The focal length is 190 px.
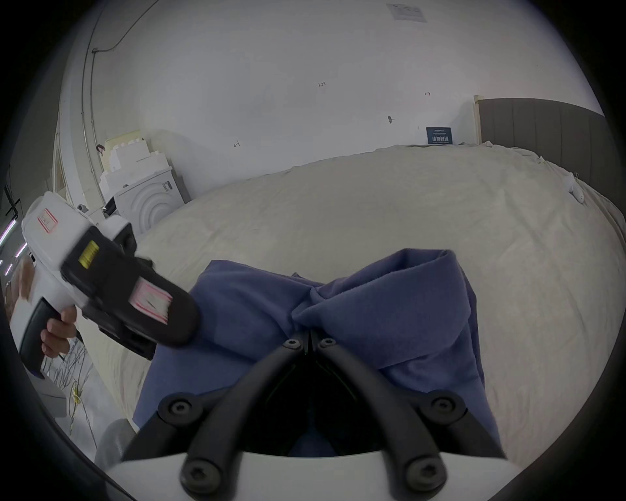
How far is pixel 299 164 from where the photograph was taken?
1079 mm

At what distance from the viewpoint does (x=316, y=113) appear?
34.73 inches

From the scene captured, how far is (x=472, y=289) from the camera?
11.2cm

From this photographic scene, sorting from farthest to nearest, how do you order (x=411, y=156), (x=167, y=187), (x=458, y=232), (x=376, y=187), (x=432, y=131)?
(x=167, y=187), (x=432, y=131), (x=411, y=156), (x=376, y=187), (x=458, y=232)

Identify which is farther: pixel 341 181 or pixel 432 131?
pixel 432 131

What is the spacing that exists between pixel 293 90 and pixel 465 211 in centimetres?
111.9

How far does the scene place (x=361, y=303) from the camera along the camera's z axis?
105mm

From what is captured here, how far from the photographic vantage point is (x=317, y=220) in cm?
27.9

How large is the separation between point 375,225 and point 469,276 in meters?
0.131

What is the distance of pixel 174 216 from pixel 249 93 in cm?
86.6

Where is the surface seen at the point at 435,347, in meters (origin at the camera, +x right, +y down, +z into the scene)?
(0.075, 0.059, 0.088)

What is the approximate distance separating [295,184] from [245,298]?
437mm

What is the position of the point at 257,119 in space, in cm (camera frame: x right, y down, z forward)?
(-35.0, -82.1, 94.0)

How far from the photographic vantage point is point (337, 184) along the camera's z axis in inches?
16.14

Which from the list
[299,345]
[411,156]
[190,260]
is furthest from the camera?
[411,156]

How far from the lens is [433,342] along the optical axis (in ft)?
0.290

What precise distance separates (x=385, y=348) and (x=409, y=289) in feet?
0.125

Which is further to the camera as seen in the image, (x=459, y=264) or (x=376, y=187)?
(x=376, y=187)

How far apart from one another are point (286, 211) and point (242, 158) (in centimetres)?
103.6

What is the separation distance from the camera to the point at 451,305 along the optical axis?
0.091 meters

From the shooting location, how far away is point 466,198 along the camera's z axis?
0.740ft

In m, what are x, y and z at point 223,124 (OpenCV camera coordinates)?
(-0.610, -0.854, 0.971)

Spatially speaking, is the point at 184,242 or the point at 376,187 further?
the point at 184,242
